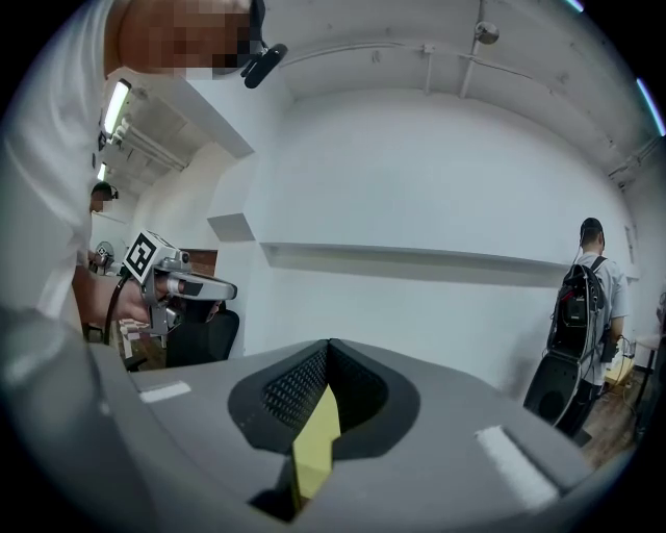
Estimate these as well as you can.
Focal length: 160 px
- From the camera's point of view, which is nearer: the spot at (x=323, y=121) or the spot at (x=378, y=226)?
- the spot at (x=378, y=226)
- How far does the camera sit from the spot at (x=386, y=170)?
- roughly 865 millimetres
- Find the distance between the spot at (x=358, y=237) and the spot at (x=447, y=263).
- roughly 576 millimetres
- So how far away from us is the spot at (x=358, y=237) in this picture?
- roughly 843 millimetres
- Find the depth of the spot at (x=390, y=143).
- roughly 889 millimetres
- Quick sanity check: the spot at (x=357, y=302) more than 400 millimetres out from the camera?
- yes
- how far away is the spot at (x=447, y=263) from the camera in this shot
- roughly 822 millimetres
